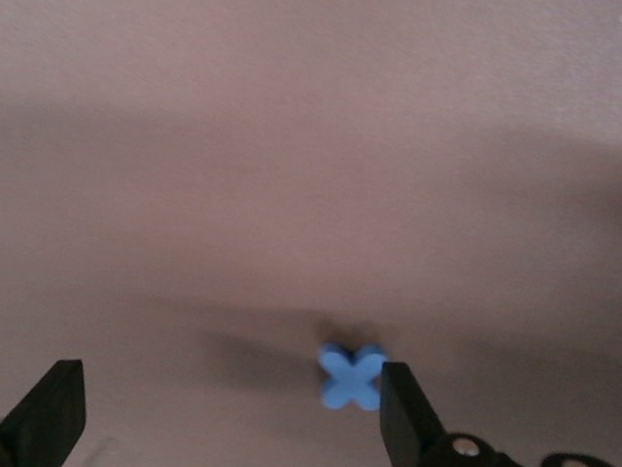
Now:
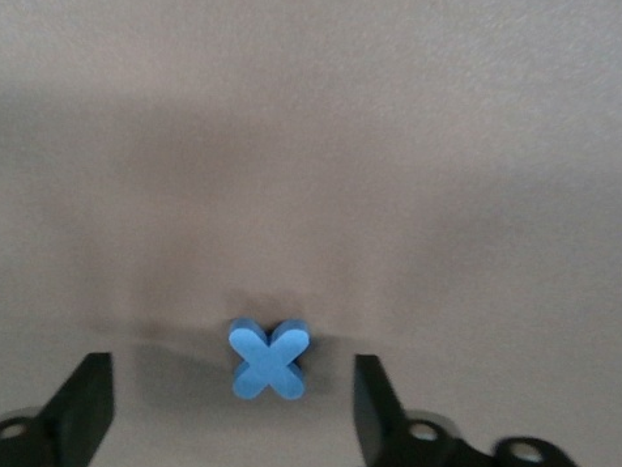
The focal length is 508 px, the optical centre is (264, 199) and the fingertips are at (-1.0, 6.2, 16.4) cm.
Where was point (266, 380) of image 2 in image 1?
[349, 393]
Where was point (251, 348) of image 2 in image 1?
[337, 367]
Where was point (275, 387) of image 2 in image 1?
[356, 400]
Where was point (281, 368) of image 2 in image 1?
[362, 384]
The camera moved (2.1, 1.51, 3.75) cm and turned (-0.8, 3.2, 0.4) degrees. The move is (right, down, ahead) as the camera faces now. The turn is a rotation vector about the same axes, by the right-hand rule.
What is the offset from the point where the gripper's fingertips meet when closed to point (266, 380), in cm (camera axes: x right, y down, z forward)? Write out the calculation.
In image 1: (349, 393)
Lens distortion: small
With the camera's turn undone = (349, 393) rotated by (0.8, -3.2, -0.4) degrees = (321, 383)
Disparity in x = 321 − 266 = 55 px
Pixels from centre = 321 − 264 = 57 px
Depth = (focal length × move right − pixels from centre × move ahead) ÷ disparity = (508 × 2.1 − 57 × 3.75) ÷ 55 = (1066.8 − 213.75) ÷ 55 = 853.05 ÷ 55 = 15.5 cm
Right of the camera = (x − centre x) × depth ÷ focal length = (266 − 264) × 15.5 ÷ 508 = 0.1 cm
Down from the camera = (y − centre y) × depth ÷ focal length = (380 − 199) × 15.5 ÷ 508 = 5.5 cm
From the fingertips = (right, down, depth) − fingertips = (0.1, 5.5, 15.5) − (-1.0, 6.2, 16.4) = (1.1, -0.7, -0.9) cm
Between the fingers? yes
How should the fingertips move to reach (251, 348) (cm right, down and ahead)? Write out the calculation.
In image 1: (337, 367)
Lens distortion: small
With the camera's turn undone = (337, 367) rotated by (0.8, -3.2, -0.4) degrees = (309, 358)
Disparity in x = 309 − 251 = 58 px
Pixels from centre = 309 − 264 = 45 px
Depth = (focal length × move right − pixels from centre × move ahead) ÷ disparity = (508 × 2.1 − 45 × 3.75) ÷ 58 = (1066.8 − 168.75) ÷ 58 = 898.05 ÷ 58 = 15.5 cm
Right of the camera = (x − centre x) × depth ÷ focal length = (251 − 264) × 15.5 ÷ 508 = -0.4 cm
Down from the camera = (y − centre y) × depth ÷ focal length = (348 − 199) × 15.5 ÷ 508 = 4.5 cm
From the fingertips = (right, down, depth) − fingertips = (-0.4, 4.5, 15.5) − (-1.0, 6.2, 16.4) = (0.6, -1.7, -0.9) cm
Between the fingers? maybe
